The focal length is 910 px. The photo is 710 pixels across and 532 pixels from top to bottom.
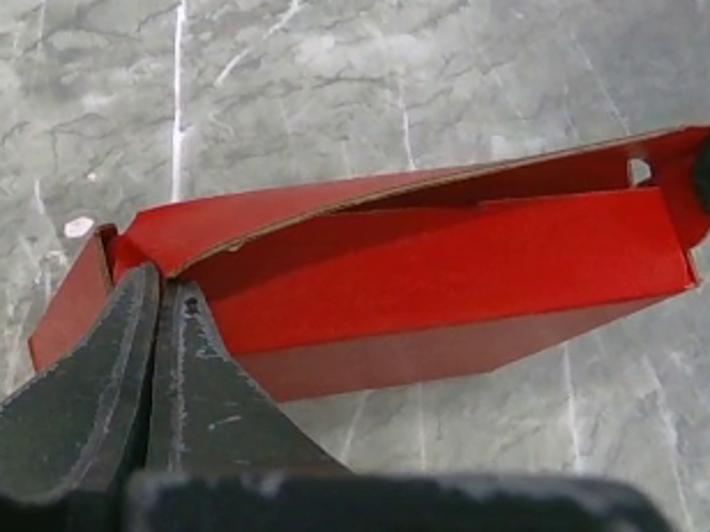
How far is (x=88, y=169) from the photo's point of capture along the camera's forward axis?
23.6cm

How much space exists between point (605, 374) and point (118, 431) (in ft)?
0.763

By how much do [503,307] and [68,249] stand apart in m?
0.111

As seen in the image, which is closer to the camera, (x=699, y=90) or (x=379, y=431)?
(x=379, y=431)

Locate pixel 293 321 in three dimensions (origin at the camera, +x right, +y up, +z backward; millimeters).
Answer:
(-11, -10, -163)

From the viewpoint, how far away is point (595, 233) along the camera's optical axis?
19.8cm

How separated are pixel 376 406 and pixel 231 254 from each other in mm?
107

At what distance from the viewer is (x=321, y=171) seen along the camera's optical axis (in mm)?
271

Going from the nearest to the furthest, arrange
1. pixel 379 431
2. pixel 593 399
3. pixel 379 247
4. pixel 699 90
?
pixel 379 247 → pixel 379 431 → pixel 593 399 → pixel 699 90

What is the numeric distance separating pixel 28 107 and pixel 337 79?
9.8 centimetres

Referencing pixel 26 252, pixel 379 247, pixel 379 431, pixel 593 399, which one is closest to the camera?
pixel 379 247

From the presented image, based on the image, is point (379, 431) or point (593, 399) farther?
point (593, 399)

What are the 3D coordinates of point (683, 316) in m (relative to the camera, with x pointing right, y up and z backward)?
(0.105, -0.016, -0.317)

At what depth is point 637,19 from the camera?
35.8 cm

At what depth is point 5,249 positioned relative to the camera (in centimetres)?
21.9

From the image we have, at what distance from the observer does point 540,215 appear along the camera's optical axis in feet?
0.635

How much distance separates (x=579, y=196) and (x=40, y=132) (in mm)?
137

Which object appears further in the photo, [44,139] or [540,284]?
[44,139]

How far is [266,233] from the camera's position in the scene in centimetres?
15.1

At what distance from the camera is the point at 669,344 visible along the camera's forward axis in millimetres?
310

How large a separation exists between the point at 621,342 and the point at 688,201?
0.108 metres

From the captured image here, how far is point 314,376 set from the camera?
194 millimetres

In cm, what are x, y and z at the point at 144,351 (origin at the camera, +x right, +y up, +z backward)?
(-2.5, -1.0, -10.7)
